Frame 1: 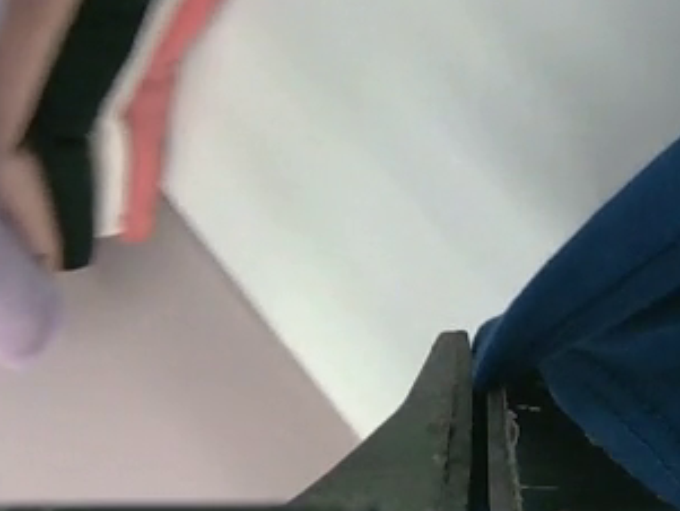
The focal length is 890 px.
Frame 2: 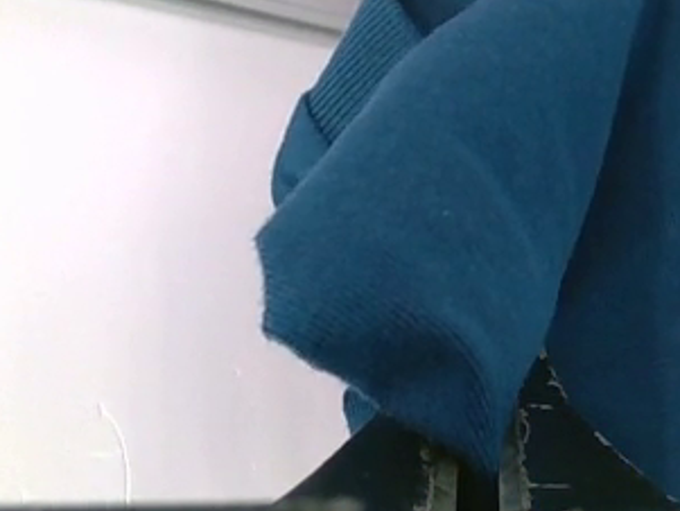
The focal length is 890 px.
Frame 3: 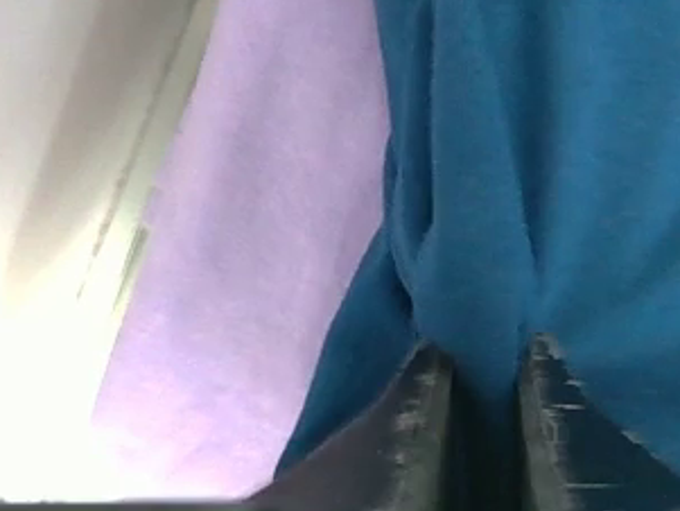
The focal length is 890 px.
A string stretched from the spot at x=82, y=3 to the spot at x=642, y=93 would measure 15.3 cm.
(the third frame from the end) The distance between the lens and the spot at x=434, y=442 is 9.5 cm.
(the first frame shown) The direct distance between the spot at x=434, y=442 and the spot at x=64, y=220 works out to 25.7 cm.
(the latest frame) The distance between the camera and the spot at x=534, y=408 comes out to 10.5 cm.
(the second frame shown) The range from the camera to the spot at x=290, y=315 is 10.0 cm.
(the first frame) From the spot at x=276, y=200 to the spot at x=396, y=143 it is 7.1 cm.
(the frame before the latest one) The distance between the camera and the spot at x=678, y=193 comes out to 15.5 cm.
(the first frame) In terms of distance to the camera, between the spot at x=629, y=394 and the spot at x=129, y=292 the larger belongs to the spot at x=129, y=292.
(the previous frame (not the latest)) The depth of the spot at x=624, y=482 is 8.3 cm.
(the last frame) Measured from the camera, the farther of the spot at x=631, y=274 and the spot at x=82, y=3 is the spot at x=82, y=3.
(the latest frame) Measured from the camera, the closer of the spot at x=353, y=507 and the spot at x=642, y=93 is the spot at x=353, y=507.
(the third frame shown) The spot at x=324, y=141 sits 19.2 cm from the camera.
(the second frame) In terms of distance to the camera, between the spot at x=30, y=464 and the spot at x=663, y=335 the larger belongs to the spot at x=30, y=464.
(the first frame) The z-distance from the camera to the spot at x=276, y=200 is 31.1 cm.
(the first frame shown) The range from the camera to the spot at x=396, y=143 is 25.2 cm.
